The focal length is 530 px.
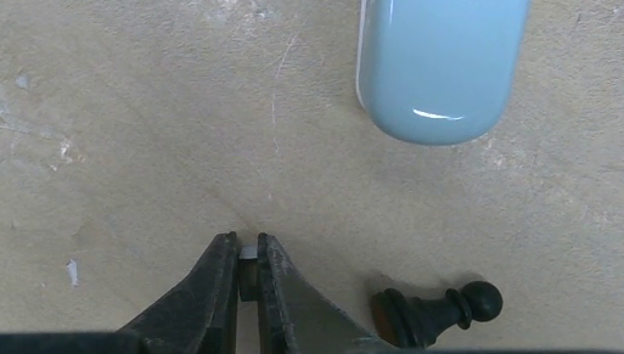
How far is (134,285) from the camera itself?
154mm

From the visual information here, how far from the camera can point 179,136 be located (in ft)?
0.478

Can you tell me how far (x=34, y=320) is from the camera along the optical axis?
15.7 centimetres

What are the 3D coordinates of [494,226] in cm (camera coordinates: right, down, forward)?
(4.9, 1.4, 15.0)

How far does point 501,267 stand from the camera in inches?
5.98

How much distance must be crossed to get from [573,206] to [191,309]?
10.9 cm

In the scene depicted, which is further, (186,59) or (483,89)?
(186,59)

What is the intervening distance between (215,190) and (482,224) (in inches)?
2.91

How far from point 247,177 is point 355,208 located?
3.1 cm

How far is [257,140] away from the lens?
14.6 cm

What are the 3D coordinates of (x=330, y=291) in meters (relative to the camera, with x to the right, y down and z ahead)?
(0.005, 0.033, 0.154)

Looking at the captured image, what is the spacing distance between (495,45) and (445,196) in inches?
2.20

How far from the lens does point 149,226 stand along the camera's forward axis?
15.1cm

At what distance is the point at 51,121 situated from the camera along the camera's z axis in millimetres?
145

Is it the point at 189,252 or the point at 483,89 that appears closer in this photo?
the point at 483,89

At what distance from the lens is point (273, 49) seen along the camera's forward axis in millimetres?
141

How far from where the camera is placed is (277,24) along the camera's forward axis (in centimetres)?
14.0

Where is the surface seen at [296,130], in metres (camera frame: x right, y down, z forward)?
(-0.005, -0.013, 0.145)

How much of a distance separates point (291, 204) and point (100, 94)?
6.2cm

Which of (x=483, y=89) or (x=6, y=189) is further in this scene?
(x=6, y=189)
